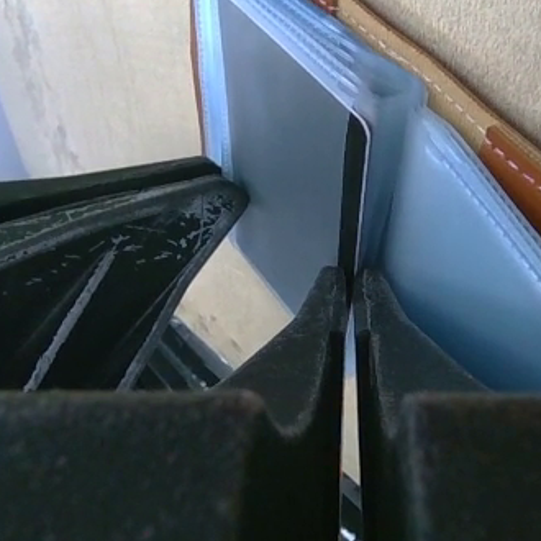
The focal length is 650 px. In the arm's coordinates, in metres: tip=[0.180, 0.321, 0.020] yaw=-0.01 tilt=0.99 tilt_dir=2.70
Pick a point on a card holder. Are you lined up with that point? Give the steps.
Card holder: at (292, 81)
Spot straight below the gripper: (386, 265)
Offset right in the image: about -0.011 m
Offset up in the image: about 0.046 m
Image right, in the arm's axes = (cos(yaw), sin(yaw)) = (cos(-0.01), sin(-0.01)) = (1.000, -0.010)
Image up, in the arm's axes = (-sin(yaw), cos(yaw)) = (0.010, 1.000)
Move = offset right * image right + offset up * image up = -0.011 * (1.000, -0.010) + 0.046 * (0.010, 1.000) = (-0.011, 0.046) m
Goal = tip + move = (0.180, 0.321) + (-0.011, 0.046) = (0.169, 0.367) m
Distance to move = sqrt((-0.011)^2 + 0.046^2) = 0.047 m
Lined up (within 0.02 m)? 0.047 >= 0.02, so no
